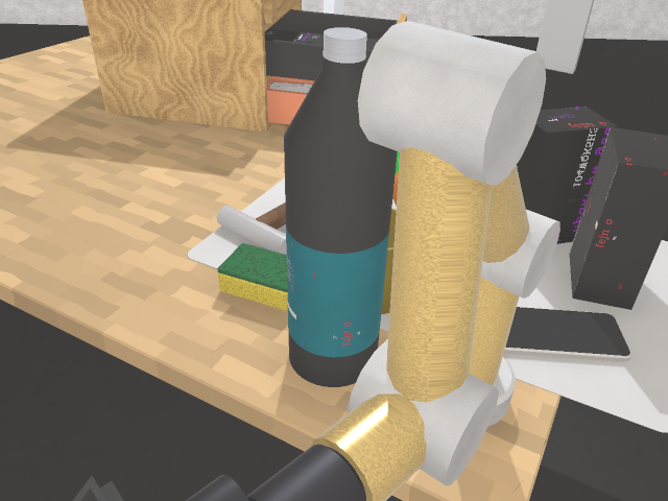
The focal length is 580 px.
the sponge at (256, 276) z distance from camera - 0.627 m
the bottle at (335, 221) z distance from camera - 0.439 m
the box at (625, 216) z distance from camera - 0.586 m
